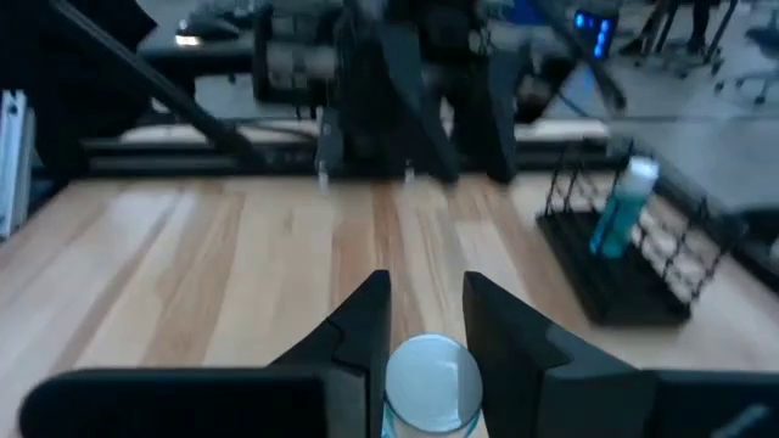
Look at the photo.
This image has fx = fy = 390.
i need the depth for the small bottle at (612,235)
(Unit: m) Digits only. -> 0.356
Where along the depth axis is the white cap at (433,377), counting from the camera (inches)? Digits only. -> 3.3
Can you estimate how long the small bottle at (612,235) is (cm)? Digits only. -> 9.5
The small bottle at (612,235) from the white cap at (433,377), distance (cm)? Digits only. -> 33.4
